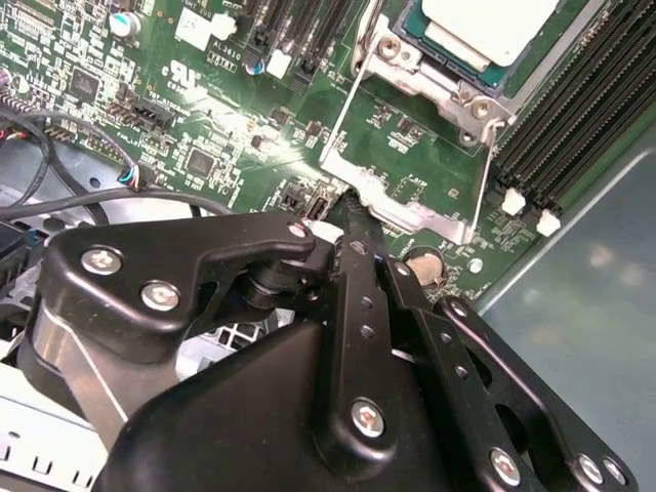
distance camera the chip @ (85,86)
Somewhere near 17.7 centimeters.
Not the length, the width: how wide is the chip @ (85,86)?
About 1.2 centimeters, judging by the image.
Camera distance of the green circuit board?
Somewhere near 18.6 centimeters.
